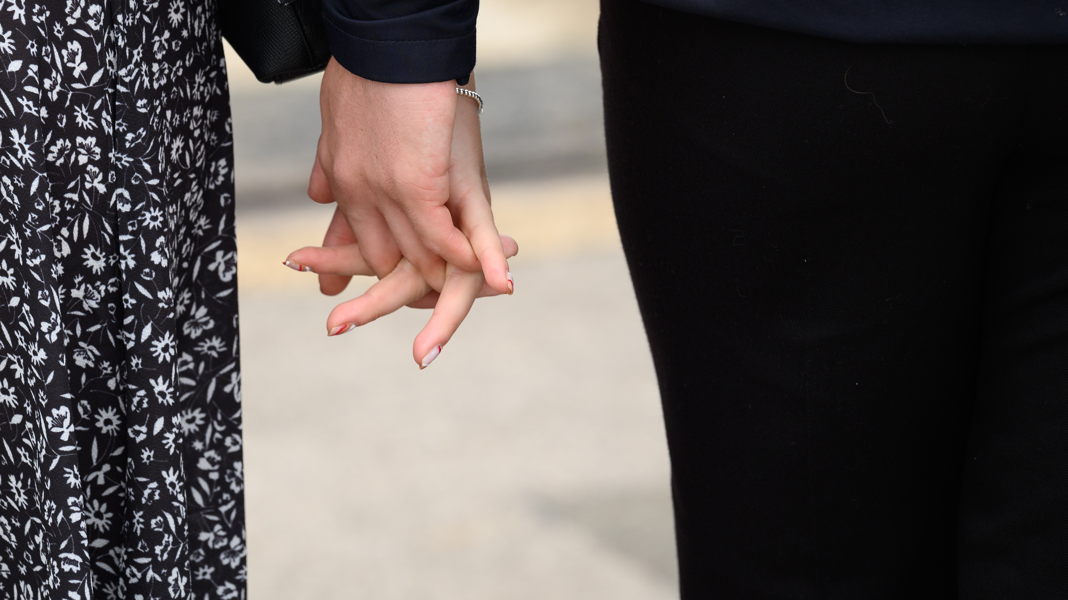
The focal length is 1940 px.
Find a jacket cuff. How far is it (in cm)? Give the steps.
Pixel: (407, 43)
Endpoints: (331, 47), (475, 41)
Apparent size = √((475 - 331)² + (47 - 41)²) = 144 px
True size ≈ 9.1 cm
Distance from the camera = focal length × true size / apparent size = 1940 × 9.1 / 144 = 122.6 cm
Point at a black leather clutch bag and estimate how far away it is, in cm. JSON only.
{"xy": [268, 18], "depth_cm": 135.1}
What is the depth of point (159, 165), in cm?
131.6
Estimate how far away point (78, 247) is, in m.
1.305
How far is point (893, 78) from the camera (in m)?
1.119
